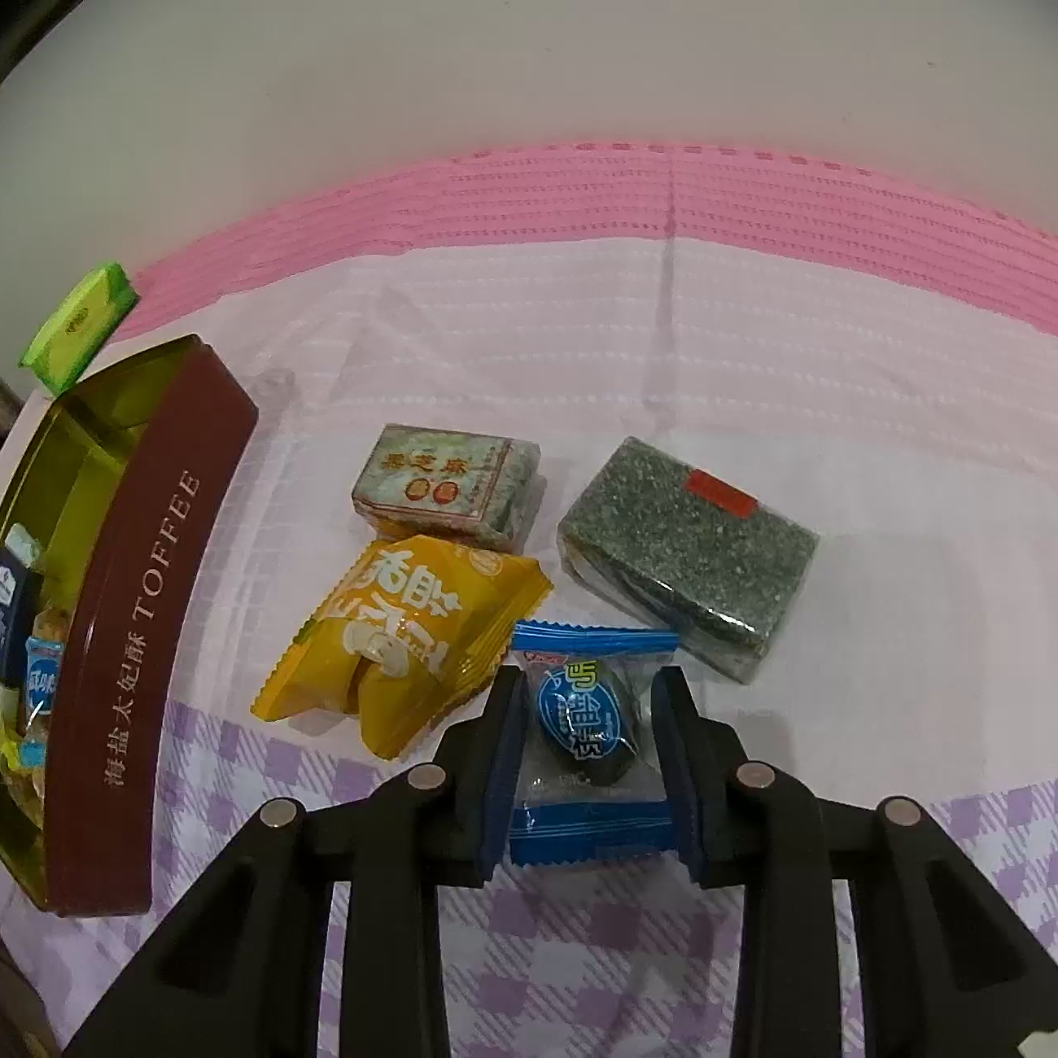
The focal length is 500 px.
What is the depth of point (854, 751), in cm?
11.6
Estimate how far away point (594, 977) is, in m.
0.096
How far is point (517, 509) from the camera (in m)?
0.140
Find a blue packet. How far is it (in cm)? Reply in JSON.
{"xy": [588, 798], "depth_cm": 9.6}
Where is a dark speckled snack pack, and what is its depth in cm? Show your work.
Position in the image: (661, 538)
Endpoints: (583, 492), (786, 613)
Apparent size = sqrt((786 - 583)**2 + (613 - 492)**2) = 236 px
Actual size ~ 5.8 cm
Distance from the camera = focal length * actual size / apparent size = 500 * 5.8 / 236 = 12.3 cm
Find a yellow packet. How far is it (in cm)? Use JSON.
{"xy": [412, 633], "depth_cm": 10.7}
